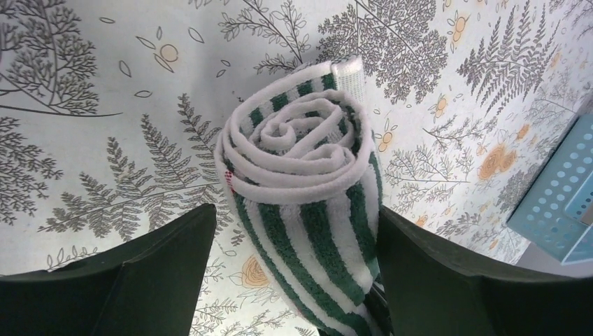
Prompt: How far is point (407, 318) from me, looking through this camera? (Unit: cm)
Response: 10.1 centimetres or so.

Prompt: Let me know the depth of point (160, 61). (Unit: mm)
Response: Depth: 131 millimetres.

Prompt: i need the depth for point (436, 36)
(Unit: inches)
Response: Looks like 8.3 inches.

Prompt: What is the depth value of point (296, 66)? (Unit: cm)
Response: Somewhere near 16.6 centimetres.

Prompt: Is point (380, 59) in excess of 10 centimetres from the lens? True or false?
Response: true

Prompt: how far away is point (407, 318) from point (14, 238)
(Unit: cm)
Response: About 16.7 centimetres.

